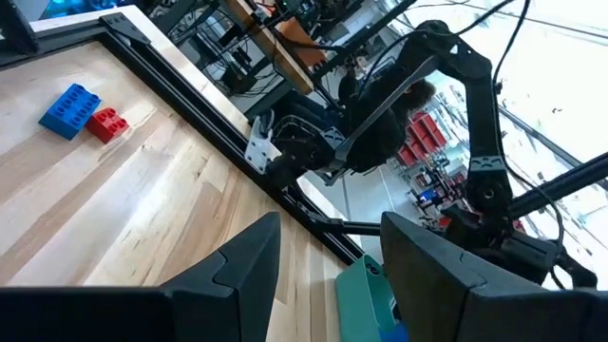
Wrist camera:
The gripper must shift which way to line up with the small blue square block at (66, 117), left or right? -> left
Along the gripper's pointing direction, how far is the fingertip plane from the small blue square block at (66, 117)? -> 22.1 cm
